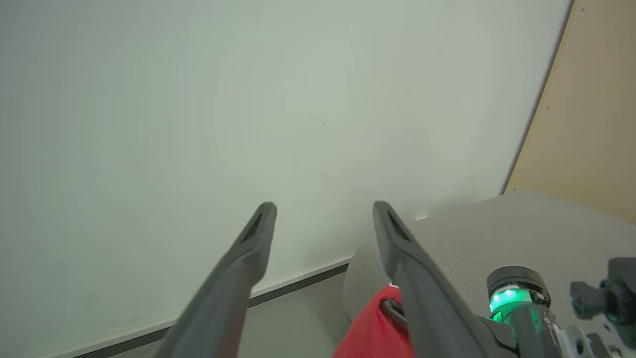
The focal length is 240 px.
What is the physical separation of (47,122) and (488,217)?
1117mm

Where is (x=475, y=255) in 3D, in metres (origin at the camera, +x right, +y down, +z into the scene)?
(0.384, 0.160, 0.583)

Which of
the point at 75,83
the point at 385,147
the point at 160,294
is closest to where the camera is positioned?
the point at 75,83

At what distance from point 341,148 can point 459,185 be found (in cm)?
79.1

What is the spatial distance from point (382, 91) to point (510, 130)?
966 millimetres

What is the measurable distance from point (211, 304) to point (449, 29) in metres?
1.039

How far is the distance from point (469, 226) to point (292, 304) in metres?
0.635

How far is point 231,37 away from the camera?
0.505 metres

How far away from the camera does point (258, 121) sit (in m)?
0.600

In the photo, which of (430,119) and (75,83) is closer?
(75,83)

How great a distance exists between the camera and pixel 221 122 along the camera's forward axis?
0.556m

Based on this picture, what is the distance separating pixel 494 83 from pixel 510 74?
0.450ft

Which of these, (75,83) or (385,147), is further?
(385,147)

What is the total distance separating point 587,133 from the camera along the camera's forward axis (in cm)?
103.9

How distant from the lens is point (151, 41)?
441 mm

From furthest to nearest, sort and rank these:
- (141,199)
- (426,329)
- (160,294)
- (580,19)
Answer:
(580,19) > (160,294) > (141,199) > (426,329)

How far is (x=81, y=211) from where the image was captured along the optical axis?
47.9 cm

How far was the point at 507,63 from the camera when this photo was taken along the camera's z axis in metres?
1.023

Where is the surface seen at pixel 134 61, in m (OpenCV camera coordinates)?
(-0.345, -0.241, 0.440)

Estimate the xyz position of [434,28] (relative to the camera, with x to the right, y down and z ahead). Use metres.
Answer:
(0.374, -0.522, 0.763)

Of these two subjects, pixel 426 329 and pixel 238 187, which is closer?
pixel 426 329

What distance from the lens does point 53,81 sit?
39.1cm

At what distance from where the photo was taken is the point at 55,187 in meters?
0.444
